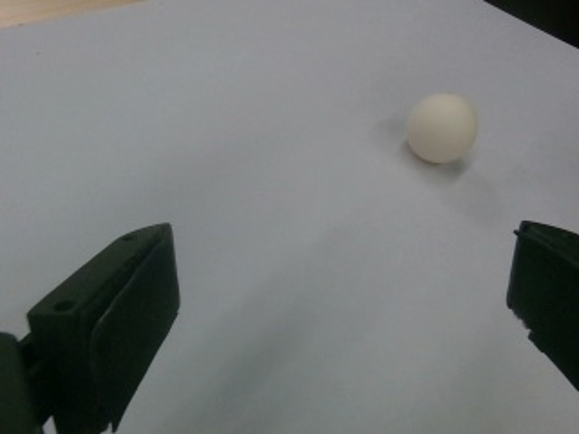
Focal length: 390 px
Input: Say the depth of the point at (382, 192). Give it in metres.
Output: It's roughly 0.22 m from the lens.
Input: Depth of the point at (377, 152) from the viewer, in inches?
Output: Somewhere near 9 in.
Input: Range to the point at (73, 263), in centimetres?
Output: Around 17 cm.
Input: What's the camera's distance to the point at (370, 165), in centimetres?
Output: Somewhere near 23 cm.
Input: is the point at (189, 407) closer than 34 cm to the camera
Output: yes
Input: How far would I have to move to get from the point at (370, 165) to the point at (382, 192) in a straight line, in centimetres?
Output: About 2 cm, straight-line.
